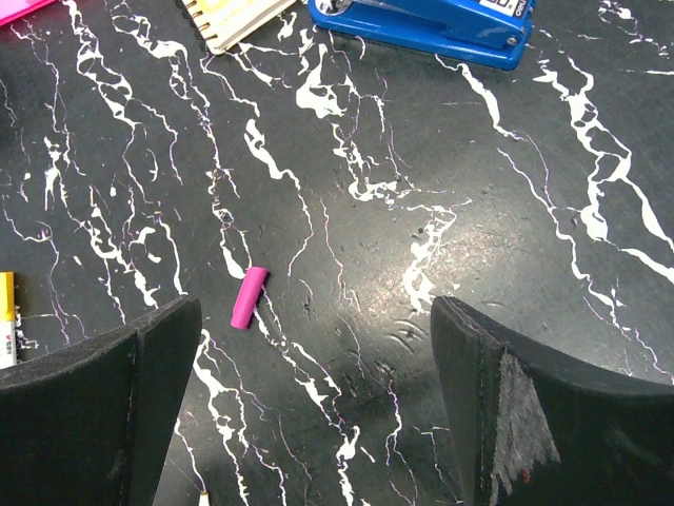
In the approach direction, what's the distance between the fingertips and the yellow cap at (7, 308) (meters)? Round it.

0.09 m

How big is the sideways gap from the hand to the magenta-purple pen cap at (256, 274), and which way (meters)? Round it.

left 0.04 m

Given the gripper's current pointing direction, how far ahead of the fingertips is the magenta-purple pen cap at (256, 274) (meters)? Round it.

0.08 m

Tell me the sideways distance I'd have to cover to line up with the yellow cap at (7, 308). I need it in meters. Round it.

left 0.24 m

